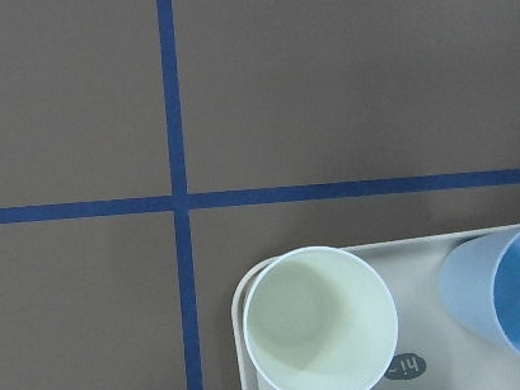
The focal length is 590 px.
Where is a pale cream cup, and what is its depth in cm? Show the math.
Location: (318, 323)
Opposite edges: (265, 270), (377, 382)
Apparent size = √((377 − 265)² + (382 − 270)²) = 158 px
Actual size ≈ 9.5 cm
Distance = focal length × actual size / apparent size = 590 × 9.5 / 158 = 35.5 cm
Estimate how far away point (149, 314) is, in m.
0.37
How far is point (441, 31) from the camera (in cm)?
39.4
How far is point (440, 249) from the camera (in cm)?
37.7
